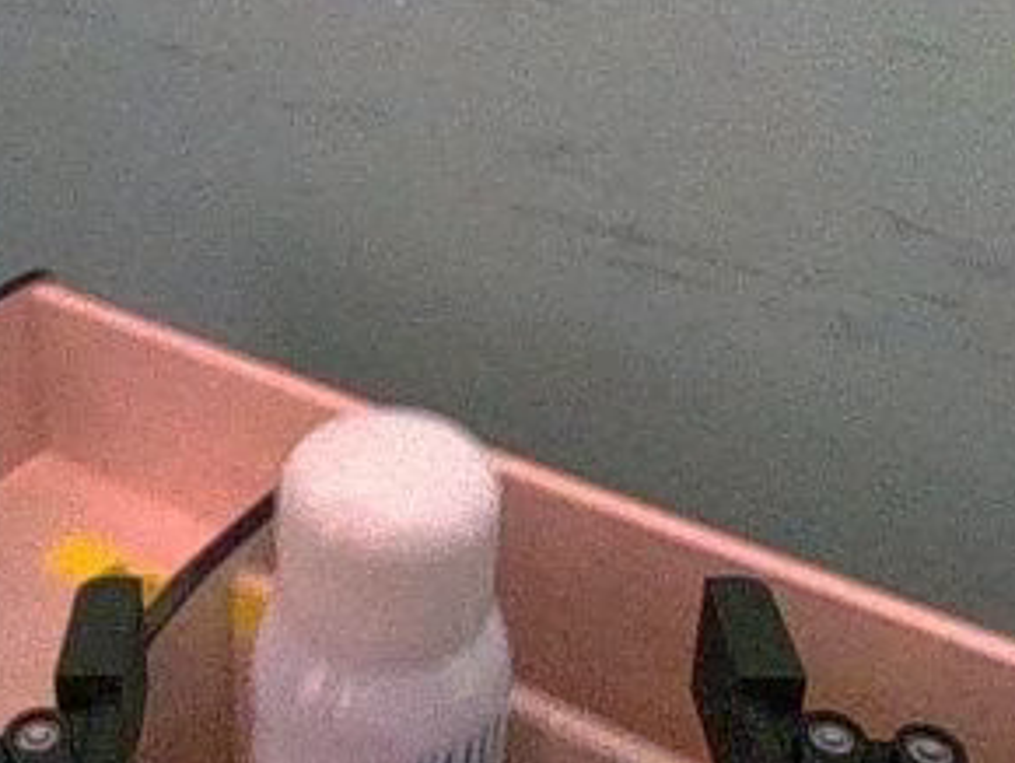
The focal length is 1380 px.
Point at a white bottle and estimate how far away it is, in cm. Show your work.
Pixel: (379, 663)
Edge pixels: (253, 663), (509, 663)
Span in pixels = 509 - 253 = 256 px
Actual span: about 4.2 cm
Distance from the camera = focal length * actual span / span in pixels = 1380 * 4.2 / 256 = 22.6 cm
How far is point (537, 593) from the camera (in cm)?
31.7
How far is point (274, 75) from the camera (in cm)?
41.7
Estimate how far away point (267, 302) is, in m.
0.45
